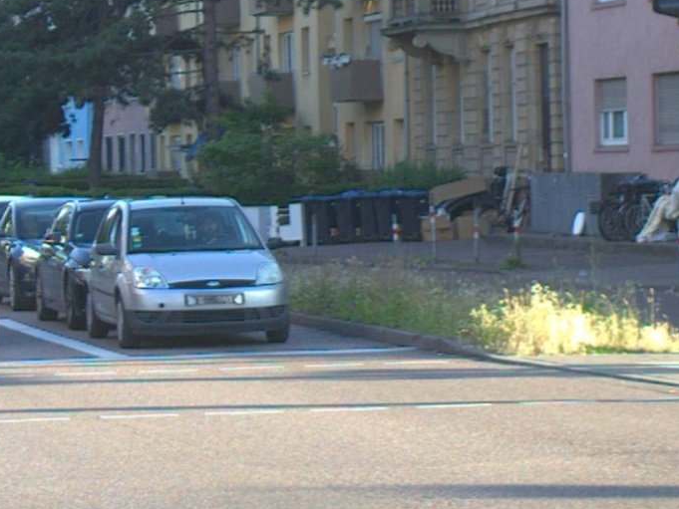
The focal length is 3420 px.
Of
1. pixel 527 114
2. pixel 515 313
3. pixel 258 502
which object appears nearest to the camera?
pixel 258 502

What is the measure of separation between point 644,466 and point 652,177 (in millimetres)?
47117

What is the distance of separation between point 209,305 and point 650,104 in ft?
114

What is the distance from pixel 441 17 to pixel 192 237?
46280 millimetres

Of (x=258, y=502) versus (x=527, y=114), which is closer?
(x=258, y=502)

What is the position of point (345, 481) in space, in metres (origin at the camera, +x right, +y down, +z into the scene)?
(0.02, 0.95, 14.46)

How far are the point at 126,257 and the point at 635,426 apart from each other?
1561cm

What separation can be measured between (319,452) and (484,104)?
2489 inches

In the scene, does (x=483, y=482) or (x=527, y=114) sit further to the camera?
(x=527, y=114)

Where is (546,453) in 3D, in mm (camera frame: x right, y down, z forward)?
(958, 920, 15992)

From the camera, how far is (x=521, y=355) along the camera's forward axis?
25.2 meters

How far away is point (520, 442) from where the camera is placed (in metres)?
16.6

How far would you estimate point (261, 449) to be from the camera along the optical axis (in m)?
16.5

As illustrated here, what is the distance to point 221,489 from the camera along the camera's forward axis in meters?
14.4

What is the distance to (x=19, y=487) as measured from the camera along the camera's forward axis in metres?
14.5

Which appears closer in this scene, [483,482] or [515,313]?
[483,482]

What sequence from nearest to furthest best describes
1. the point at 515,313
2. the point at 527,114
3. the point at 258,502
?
the point at 258,502 → the point at 515,313 → the point at 527,114

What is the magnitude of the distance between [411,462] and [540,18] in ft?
192

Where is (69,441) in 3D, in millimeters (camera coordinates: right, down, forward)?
(-1349, 932, 17045)

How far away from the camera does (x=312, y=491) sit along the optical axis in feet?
46.8

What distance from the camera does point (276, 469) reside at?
15051mm

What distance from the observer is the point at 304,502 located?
13.6 m

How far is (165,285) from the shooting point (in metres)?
32.9
